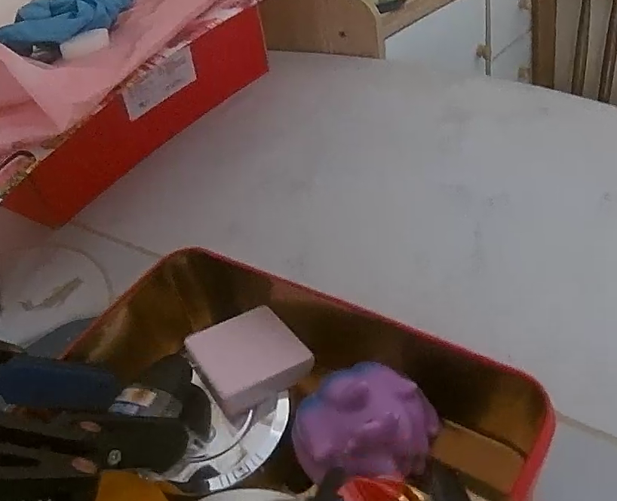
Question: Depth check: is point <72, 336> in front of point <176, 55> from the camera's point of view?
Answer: Yes.

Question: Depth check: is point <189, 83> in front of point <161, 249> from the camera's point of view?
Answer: No.

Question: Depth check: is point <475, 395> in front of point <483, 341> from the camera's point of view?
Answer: Yes.

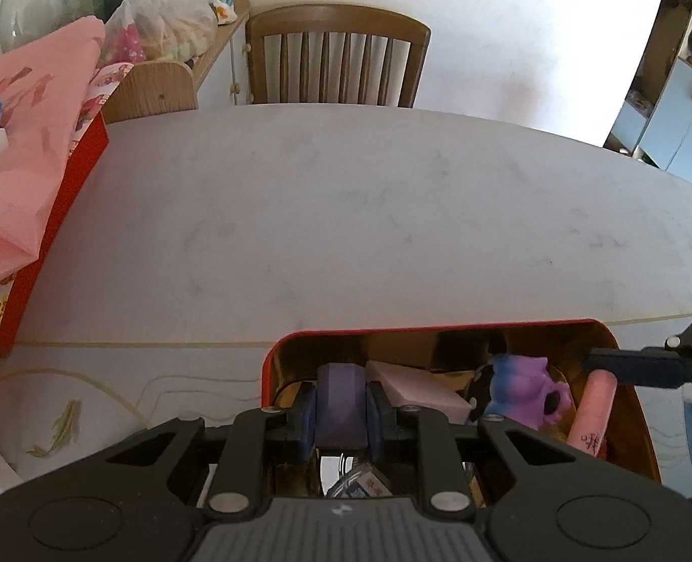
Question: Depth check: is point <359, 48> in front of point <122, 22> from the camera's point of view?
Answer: No.

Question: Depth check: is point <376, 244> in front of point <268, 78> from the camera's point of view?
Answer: Yes.

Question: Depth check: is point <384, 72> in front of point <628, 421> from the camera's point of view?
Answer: No.

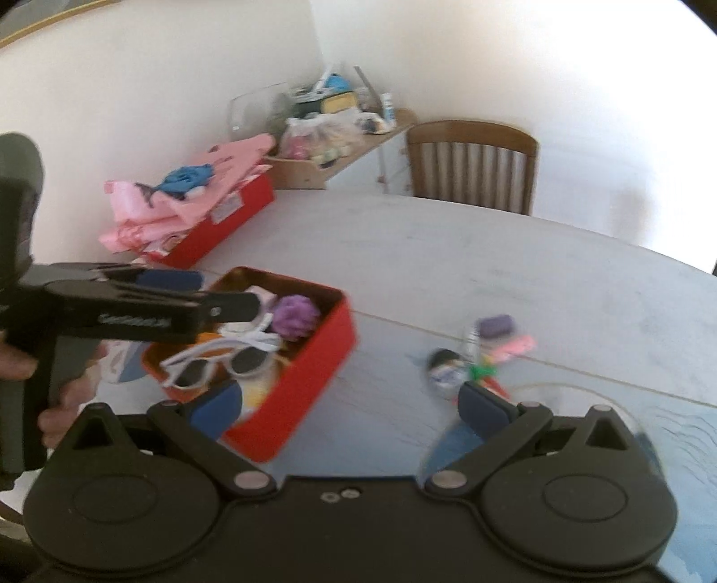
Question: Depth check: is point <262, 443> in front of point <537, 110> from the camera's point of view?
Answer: Yes.

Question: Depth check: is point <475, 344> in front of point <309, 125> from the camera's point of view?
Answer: Yes.

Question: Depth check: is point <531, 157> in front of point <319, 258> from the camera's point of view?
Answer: No.

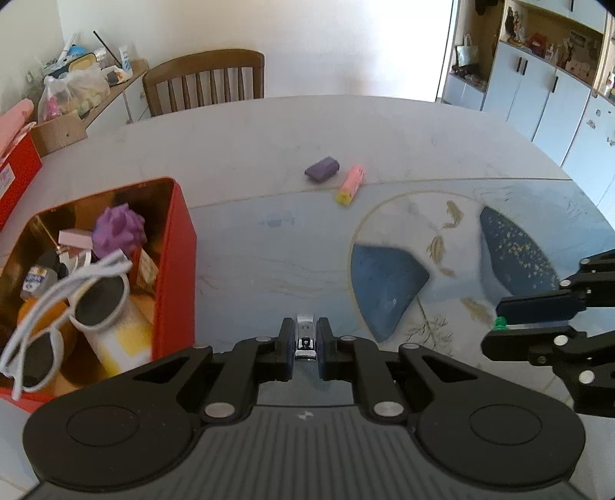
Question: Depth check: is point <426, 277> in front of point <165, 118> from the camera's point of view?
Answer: Yes.

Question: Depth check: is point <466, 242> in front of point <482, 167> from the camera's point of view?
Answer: Yes.

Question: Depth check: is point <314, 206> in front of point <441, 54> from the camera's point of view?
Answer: Yes.

